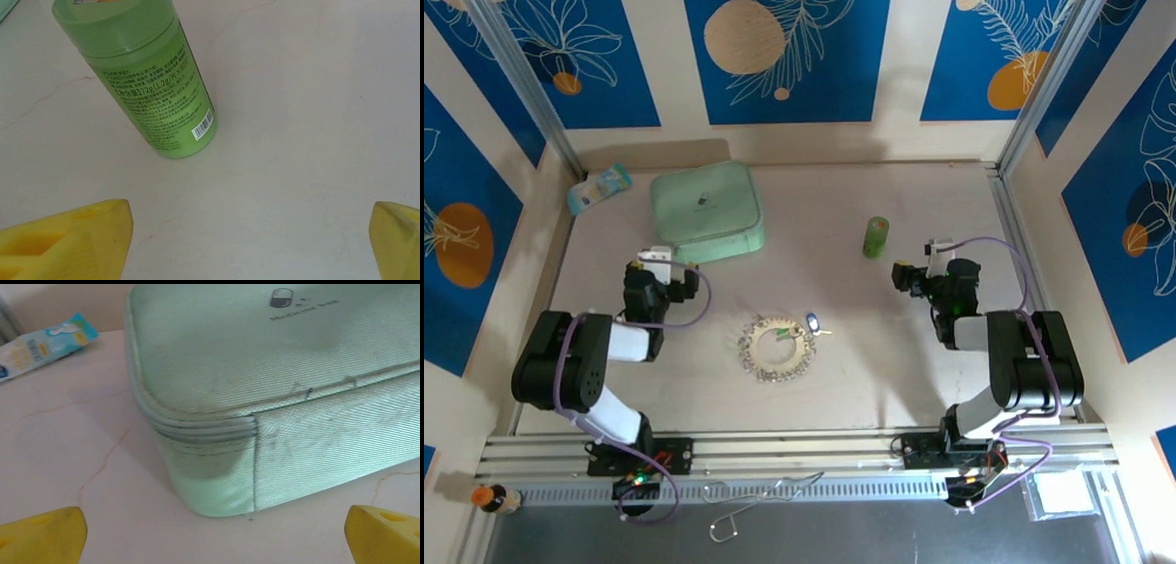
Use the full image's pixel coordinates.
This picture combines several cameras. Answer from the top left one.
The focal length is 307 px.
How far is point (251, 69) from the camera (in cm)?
24.0
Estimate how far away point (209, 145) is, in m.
0.201
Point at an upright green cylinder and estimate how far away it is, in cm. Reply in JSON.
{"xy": [144, 64], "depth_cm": 13.7}
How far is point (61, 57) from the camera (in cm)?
29.5
